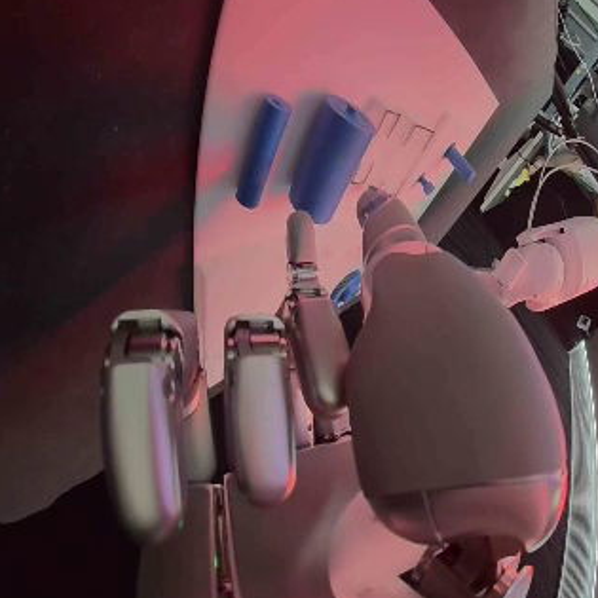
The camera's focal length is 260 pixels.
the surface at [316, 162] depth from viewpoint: 5.4 inches
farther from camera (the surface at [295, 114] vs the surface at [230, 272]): the surface at [230, 272]
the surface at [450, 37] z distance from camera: 5.0 inches
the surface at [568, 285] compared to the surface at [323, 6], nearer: the surface at [323, 6]
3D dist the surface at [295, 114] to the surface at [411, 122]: 4.5 inches
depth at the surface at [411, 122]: 7.1 inches
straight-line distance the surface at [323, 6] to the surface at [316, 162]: 2.6 inches
